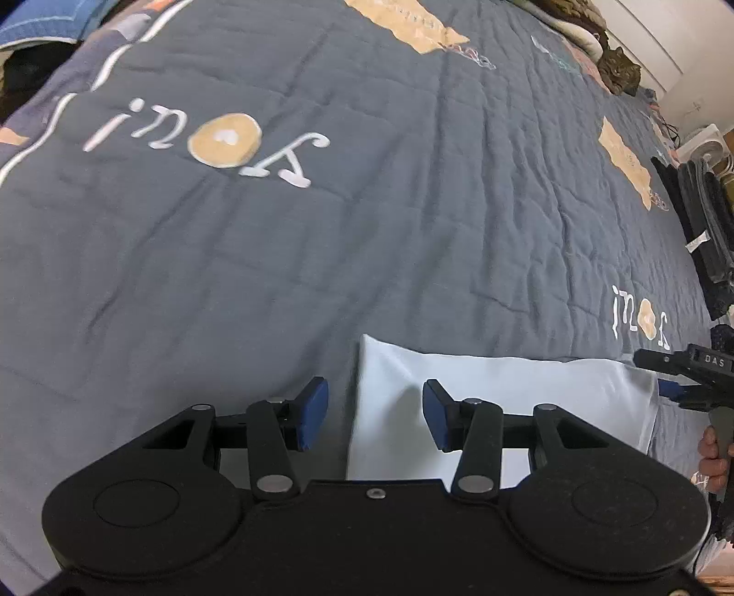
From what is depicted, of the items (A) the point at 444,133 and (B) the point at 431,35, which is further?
(B) the point at 431,35

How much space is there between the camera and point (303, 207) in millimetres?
225

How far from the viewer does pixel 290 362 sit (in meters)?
0.19

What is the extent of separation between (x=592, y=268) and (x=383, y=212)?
0.26 metres

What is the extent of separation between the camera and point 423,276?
0.24 metres

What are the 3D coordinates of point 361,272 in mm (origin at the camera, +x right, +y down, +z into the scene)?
(-10, -22, 227)

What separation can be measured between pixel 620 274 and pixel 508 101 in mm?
281

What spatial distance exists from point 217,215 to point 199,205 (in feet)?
0.05

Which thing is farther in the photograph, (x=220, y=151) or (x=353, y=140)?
(x=353, y=140)

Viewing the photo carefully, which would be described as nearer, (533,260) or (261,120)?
(261,120)

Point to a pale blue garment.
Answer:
[496, 399]

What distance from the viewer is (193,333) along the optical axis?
17.8 centimetres

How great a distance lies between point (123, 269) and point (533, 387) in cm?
28.2

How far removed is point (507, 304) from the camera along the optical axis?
268 mm

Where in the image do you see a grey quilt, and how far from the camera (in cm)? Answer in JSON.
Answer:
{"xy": [321, 252], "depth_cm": 22.1}

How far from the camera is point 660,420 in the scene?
1.089ft

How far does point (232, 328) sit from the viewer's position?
187 millimetres

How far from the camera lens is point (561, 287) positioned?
0.31 meters

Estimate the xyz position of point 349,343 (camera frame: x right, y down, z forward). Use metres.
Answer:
(-0.016, 0.023, 0.210)
